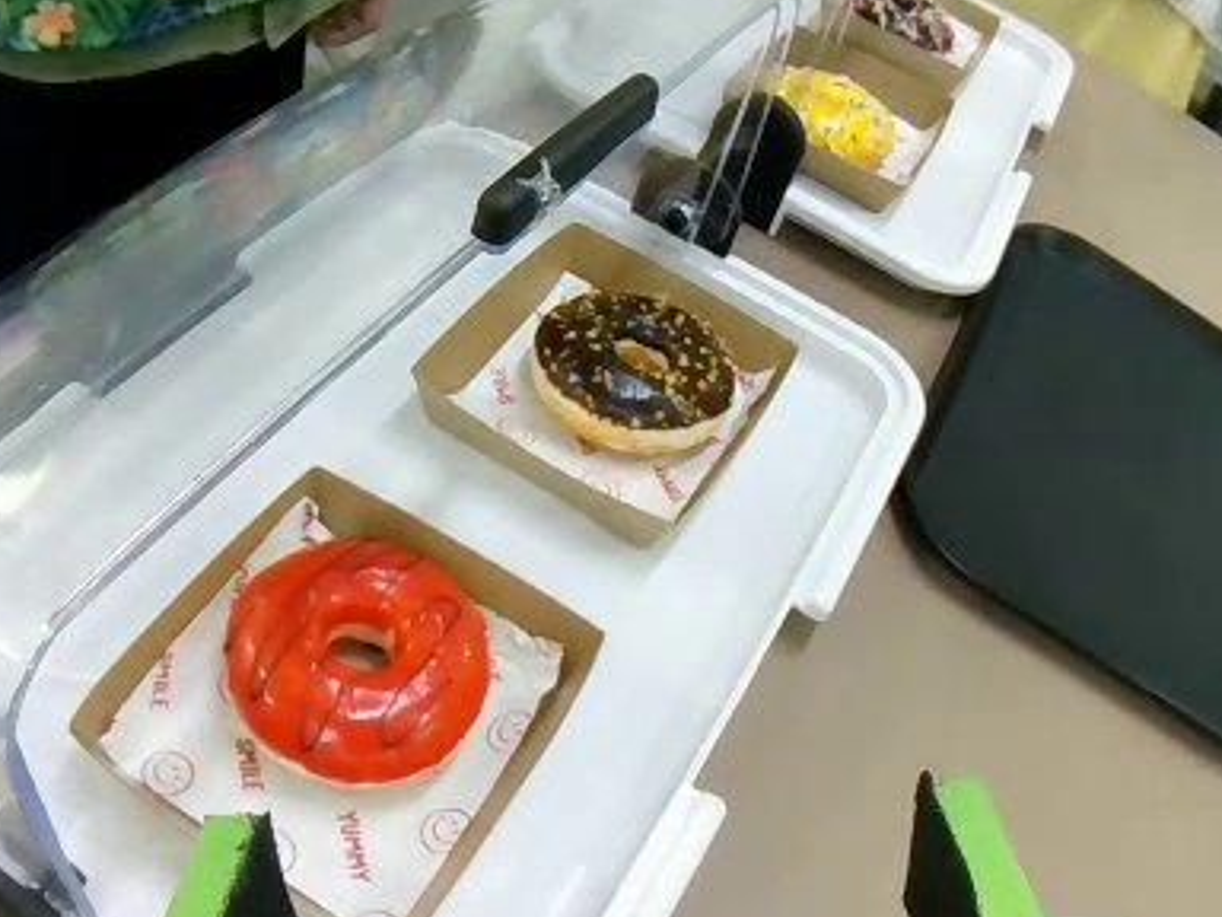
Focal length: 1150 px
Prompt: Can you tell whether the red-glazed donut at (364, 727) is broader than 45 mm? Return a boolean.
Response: true

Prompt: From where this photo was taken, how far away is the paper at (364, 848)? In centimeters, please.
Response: 37.7

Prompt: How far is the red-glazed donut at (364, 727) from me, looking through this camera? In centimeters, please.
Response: 37.4

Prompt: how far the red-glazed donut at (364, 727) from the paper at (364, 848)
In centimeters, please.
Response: 4.4

